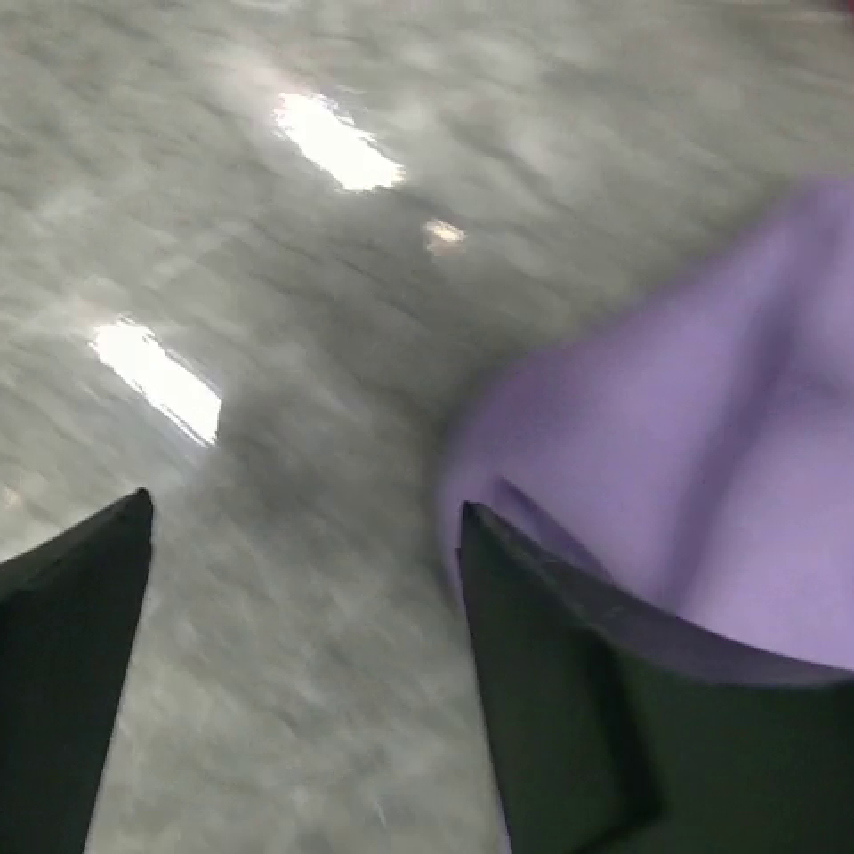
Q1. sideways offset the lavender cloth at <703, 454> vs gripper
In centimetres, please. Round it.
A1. Approximately 10 cm to the right.

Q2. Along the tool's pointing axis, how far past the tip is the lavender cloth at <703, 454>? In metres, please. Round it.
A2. 0.03 m more.

